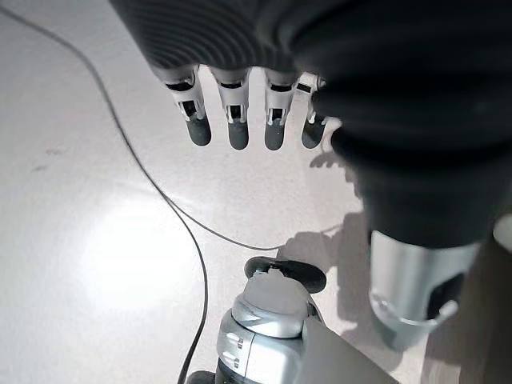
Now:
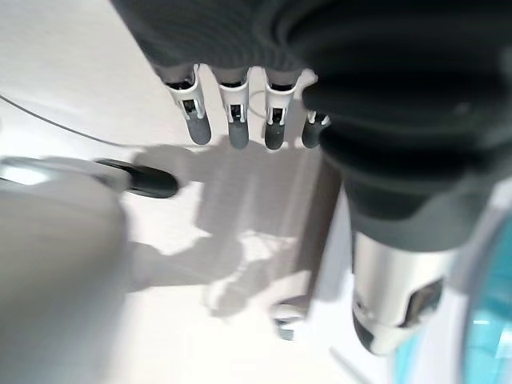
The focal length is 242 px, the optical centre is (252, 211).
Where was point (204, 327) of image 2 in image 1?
out of view
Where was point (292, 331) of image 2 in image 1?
out of view
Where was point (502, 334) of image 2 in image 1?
out of view
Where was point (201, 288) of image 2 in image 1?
out of view
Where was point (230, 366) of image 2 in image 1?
out of view
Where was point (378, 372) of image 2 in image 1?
out of view
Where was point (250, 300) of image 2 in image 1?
out of view
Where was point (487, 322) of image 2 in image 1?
out of view
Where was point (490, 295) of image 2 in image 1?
out of view
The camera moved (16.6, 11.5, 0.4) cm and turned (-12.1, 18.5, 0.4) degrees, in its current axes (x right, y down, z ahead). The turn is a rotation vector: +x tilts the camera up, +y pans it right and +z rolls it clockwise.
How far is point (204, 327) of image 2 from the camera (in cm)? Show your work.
Same point in image 1: out of view, so can't triangulate
Depth ≈ 72.9 cm
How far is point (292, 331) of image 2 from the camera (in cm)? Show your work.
Same point in image 1: out of view, so can't triangulate
Depth ≈ 70.0 cm
